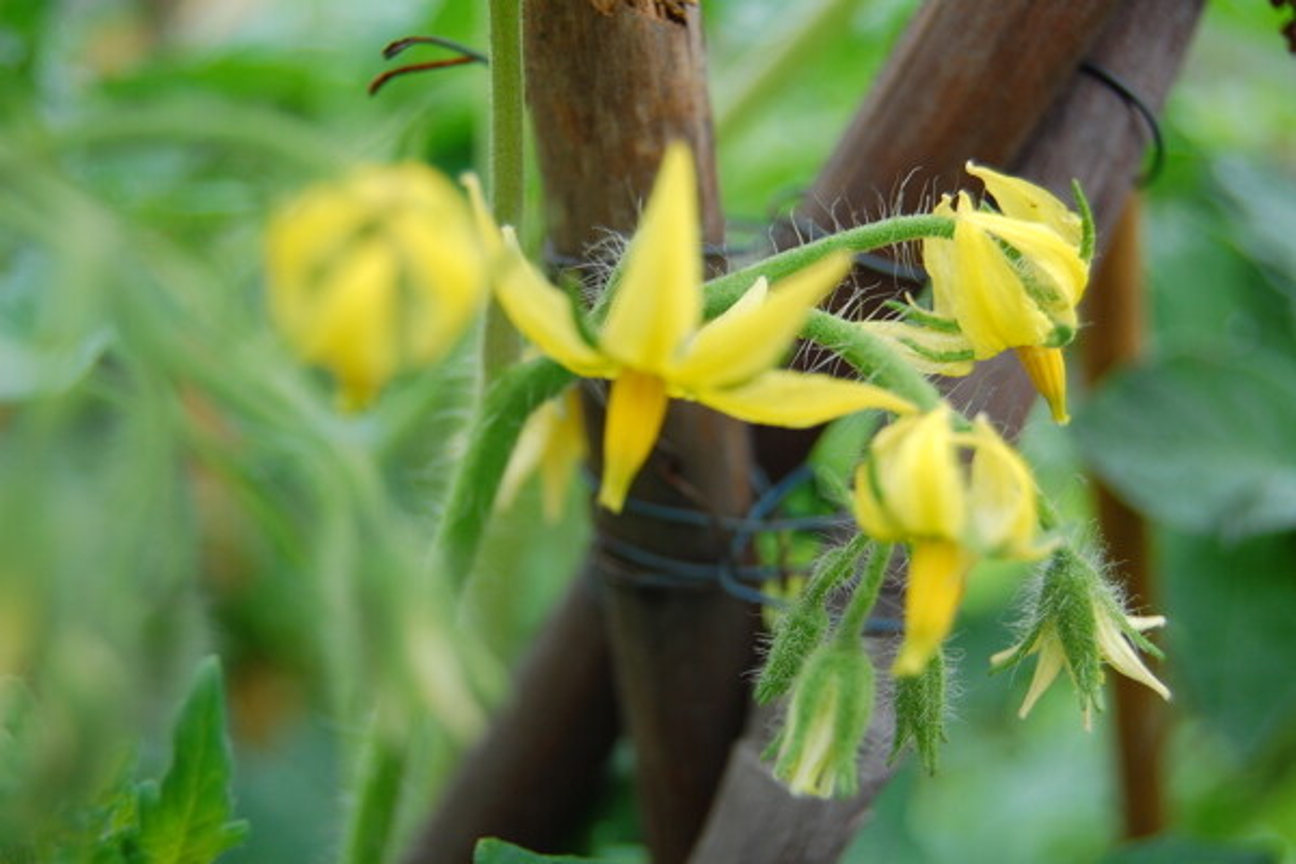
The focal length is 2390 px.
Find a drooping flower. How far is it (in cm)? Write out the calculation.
Position in the image: (679, 335)
Edges: (497, 288), (908, 405)
Apparent size = √((908 − 497)² + (405 − 288)²) = 427 px
True size ≈ 2.8 cm
Distance from the camera = focal length × true size ÷ apparent size = 2390 × 2.8 ÷ 427 = 15.7 cm
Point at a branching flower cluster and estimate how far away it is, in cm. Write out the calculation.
Position in the image: (729, 359)
Edges: (281, 217), (1150, 625)
Apparent size = √((1150 − 281)² + (625 − 217)²) = 960 px
True size ≈ 6.4 cm
Distance from the camera = focal length × true size ÷ apparent size = 2390 × 6.4 ÷ 960 = 15.9 cm
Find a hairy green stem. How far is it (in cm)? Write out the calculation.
Position in the image: (718, 299)
Edges: (450, 493), (951, 234)
Apparent size = √((951 − 450)² + (493 − 234)²) = 564 px
True size ≈ 4.4 cm
Distance from the camera = focal length × true size ÷ apparent size = 2390 × 4.4 ÷ 564 = 18.6 cm
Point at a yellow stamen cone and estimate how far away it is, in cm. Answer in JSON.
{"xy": [629, 433], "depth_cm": 16.2}
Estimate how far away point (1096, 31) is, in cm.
21.6
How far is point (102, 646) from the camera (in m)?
0.15
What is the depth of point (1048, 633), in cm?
17.8
